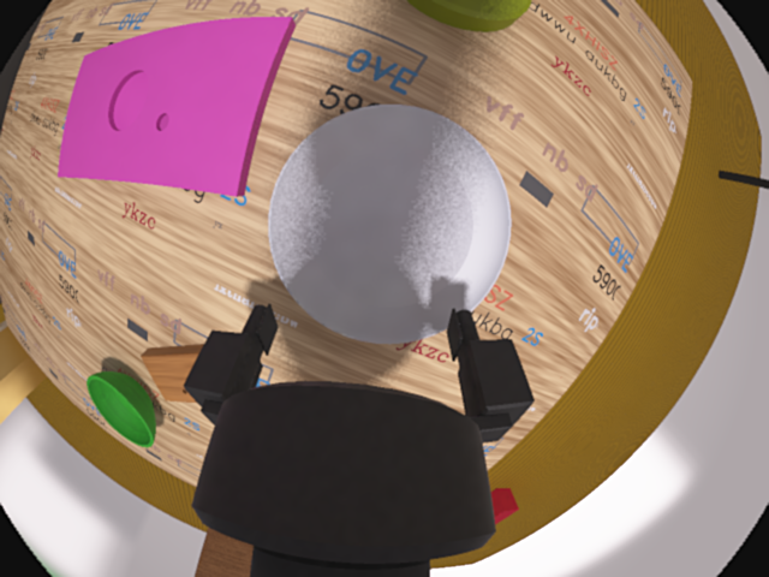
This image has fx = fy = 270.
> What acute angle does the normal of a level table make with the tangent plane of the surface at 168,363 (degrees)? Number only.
90
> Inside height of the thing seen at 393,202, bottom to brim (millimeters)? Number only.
9
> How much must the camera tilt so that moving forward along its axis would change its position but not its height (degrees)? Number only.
69
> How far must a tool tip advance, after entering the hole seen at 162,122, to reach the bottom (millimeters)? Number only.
4
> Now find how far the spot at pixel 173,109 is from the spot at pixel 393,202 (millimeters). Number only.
150
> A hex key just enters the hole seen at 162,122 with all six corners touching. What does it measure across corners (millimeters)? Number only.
12
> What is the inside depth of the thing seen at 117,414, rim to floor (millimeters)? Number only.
26
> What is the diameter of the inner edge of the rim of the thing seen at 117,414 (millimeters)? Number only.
87
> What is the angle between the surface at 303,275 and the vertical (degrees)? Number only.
70
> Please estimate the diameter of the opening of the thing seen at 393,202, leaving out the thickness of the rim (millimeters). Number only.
135
